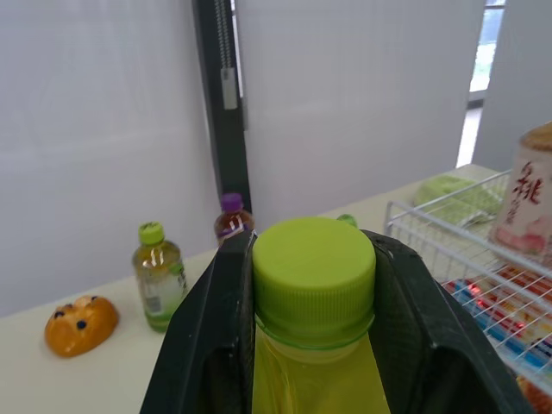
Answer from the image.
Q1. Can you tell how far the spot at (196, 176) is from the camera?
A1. ~707 millimeters

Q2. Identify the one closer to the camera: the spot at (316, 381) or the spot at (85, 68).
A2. the spot at (316, 381)

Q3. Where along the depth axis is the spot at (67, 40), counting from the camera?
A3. ~523 millimeters

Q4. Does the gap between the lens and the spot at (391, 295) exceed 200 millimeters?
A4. no

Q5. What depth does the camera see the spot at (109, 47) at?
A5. ~555 millimeters

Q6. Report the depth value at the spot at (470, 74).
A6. ~929 millimeters

